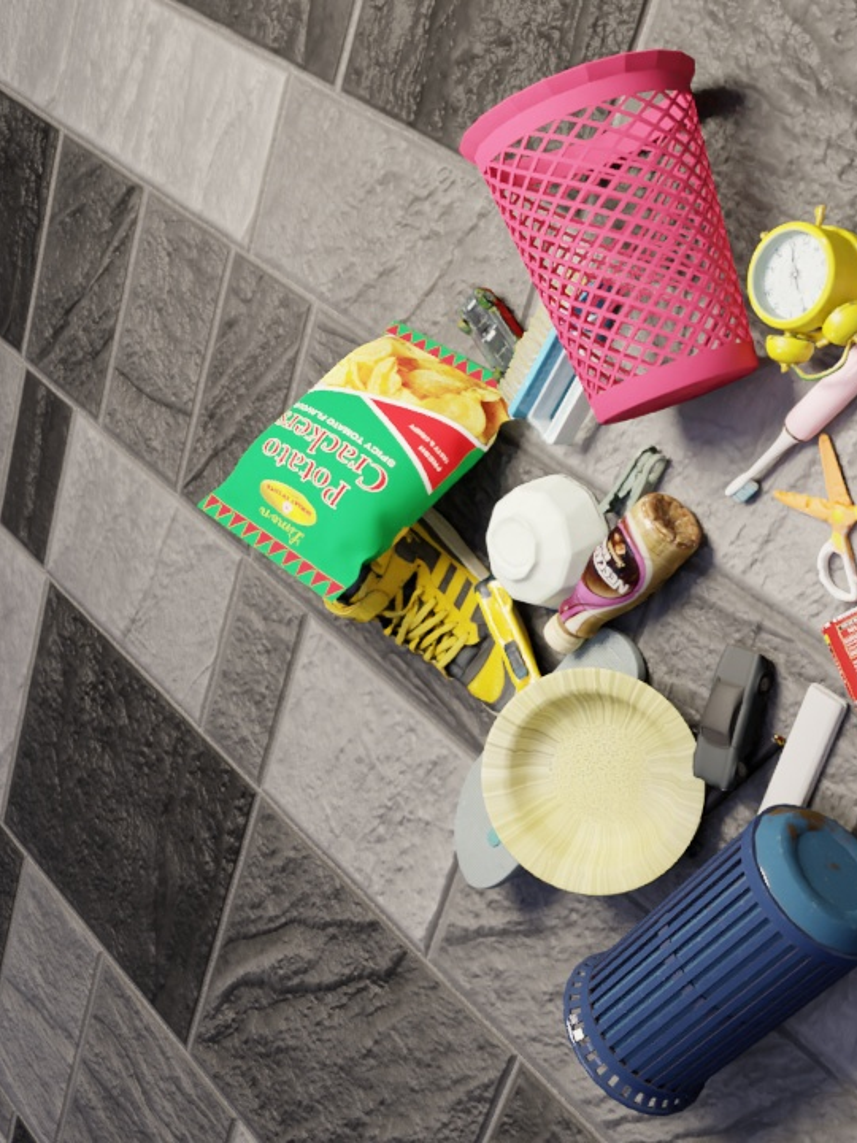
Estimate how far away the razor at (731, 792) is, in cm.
115.7
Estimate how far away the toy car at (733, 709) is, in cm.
112.7
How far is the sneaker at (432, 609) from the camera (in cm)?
129.2
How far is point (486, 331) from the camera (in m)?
1.234
